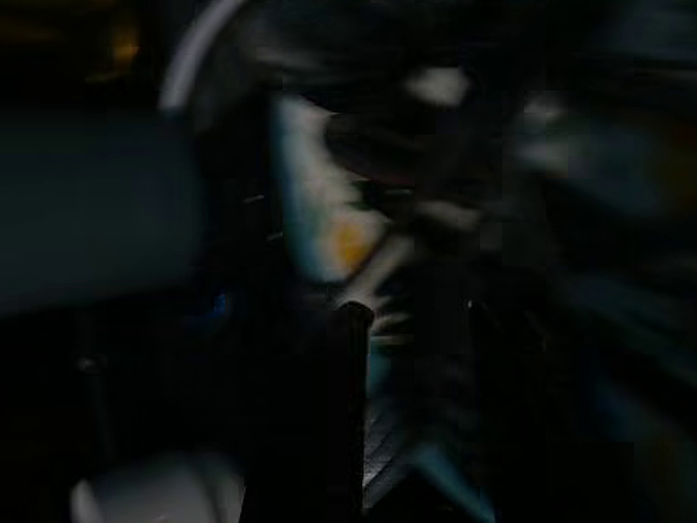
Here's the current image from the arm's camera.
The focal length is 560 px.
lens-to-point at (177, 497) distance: 31.9 cm
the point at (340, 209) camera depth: 19.8 cm
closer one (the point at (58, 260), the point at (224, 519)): the point at (58, 260)
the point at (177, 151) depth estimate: 32.0 cm
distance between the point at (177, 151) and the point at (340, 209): 16.0 cm
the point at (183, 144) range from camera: 32.4 cm
